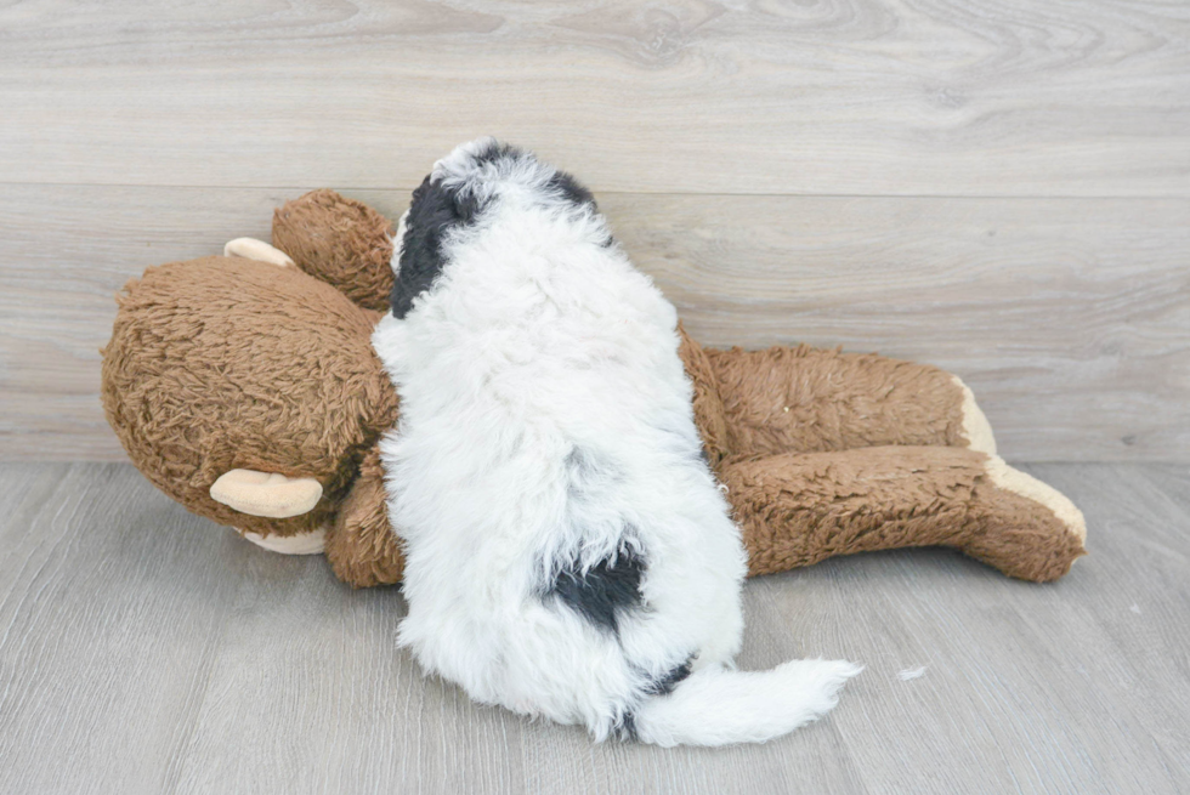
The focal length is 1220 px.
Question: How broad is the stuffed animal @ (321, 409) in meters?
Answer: That'd be about 0.204 m.

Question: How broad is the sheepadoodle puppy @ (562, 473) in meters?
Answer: That'd be about 0.159 m.

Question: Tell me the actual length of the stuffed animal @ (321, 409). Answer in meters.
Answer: 0.560 m or so.

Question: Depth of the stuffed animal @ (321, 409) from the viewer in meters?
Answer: Depth: 0.648 m.

